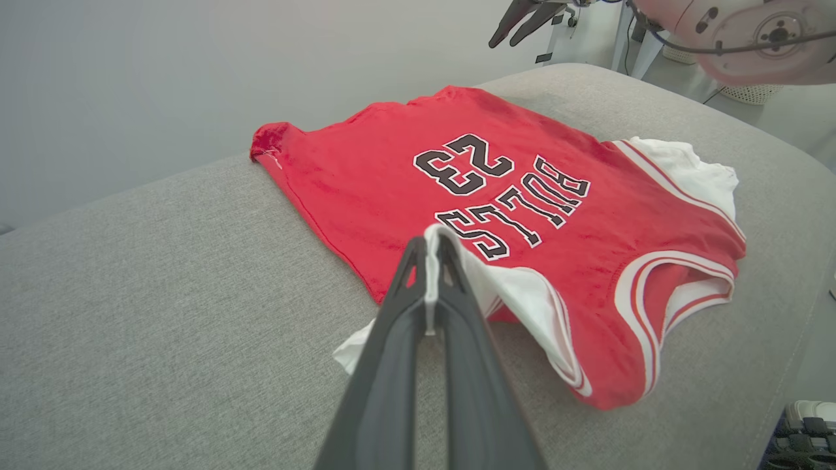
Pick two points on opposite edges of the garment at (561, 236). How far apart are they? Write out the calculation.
Real size ≈ 40.0 cm
Edges: (330, 126), (705, 305)
Apparent size = √((705 − 330)² + (305 − 126)²) = 416 px
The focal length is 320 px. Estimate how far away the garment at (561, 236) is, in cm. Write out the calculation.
Depth = focal length × real size / apparent size = 320 × 40.0 / 416 = 30.8 cm
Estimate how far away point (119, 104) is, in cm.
44.6
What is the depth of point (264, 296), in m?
0.22
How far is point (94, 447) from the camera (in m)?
0.16
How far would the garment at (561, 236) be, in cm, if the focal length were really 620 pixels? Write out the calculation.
Depth = focal length × real size / apparent size = 620 × 40.0 / 416 = 59.6 cm
